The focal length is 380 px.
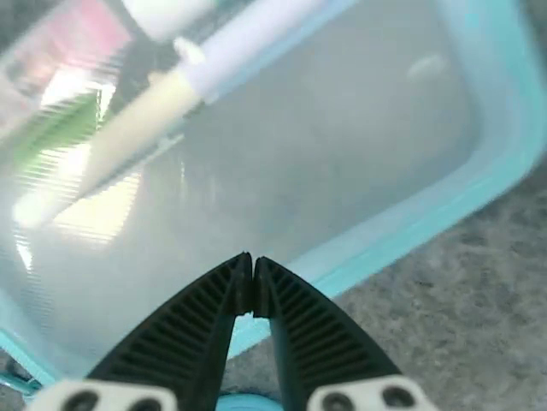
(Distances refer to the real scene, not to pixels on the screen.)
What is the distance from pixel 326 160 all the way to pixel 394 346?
89 mm

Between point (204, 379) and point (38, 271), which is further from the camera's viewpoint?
point (38, 271)

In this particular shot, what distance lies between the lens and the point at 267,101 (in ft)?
0.431

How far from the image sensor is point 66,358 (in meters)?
0.170

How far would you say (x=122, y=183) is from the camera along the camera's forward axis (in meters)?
0.140

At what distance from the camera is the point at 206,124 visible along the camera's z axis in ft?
0.438

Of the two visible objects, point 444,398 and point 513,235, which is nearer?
point 513,235

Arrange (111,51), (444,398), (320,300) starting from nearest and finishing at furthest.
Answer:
(320,300) < (111,51) < (444,398)

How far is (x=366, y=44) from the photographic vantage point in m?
0.126

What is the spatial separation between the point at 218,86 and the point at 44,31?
5.7 cm

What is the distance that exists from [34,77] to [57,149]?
2.4 cm

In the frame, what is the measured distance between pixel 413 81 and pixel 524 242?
78 mm

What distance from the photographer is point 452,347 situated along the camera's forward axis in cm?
16.9

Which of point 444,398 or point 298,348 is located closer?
point 298,348

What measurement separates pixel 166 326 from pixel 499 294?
135 millimetres

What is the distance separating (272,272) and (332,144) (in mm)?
51

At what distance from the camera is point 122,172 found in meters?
0.139

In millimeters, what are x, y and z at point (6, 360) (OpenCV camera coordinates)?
(-123, 69, 170)

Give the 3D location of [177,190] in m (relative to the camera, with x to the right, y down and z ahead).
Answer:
(-0.038, -0.006, 0.141)

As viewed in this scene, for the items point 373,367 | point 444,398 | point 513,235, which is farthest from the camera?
point 444,398

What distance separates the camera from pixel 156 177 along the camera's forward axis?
0.458 ft

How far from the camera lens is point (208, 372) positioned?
0.291 feet

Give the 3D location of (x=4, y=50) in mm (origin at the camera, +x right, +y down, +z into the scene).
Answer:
(-90, -50, 124)
